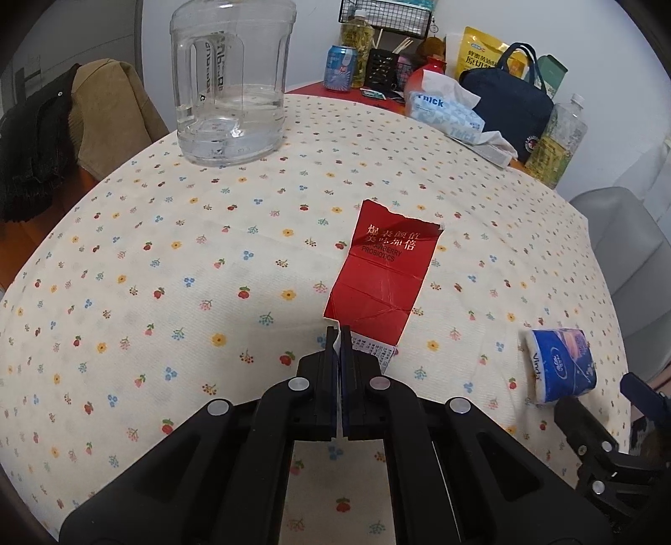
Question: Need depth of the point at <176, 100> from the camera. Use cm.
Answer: approximately 17.4 cm

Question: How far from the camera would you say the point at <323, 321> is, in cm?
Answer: approximately 13.9 cm

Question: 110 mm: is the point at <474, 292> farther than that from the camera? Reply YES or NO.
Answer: YES

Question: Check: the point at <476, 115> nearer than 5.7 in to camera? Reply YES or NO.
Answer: NO

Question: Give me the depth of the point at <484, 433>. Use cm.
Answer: approximately 5.1 cm

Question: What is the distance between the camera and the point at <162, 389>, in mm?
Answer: approximately 98 mm

